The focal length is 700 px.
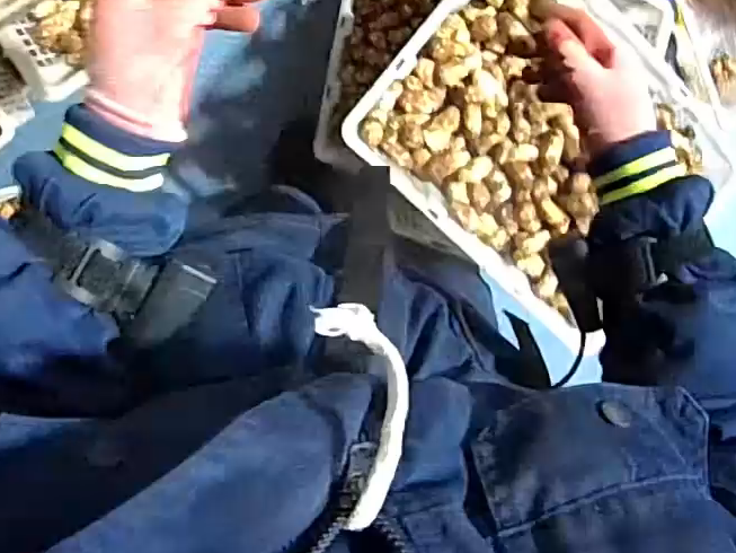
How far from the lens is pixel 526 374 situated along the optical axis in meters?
0.545

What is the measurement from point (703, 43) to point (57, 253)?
1.322 metres

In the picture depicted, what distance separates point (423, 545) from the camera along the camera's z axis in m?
0.200

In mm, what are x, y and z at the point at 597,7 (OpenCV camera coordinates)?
(312, -321, 816)

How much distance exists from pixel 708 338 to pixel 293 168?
3.419ft

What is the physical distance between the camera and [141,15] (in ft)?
1.066

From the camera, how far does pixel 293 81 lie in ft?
4.082

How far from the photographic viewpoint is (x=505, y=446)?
25.8 cm

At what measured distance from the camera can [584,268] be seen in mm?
473

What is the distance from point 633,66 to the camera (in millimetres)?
444

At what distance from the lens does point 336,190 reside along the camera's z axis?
4.519 feet

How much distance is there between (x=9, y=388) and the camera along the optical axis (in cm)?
30.6

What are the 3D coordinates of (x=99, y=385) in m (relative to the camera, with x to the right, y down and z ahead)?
(-0.133, 0.059, 0.334)

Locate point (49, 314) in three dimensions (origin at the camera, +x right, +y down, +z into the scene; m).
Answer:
(-0.156, 0.022, 0.319)
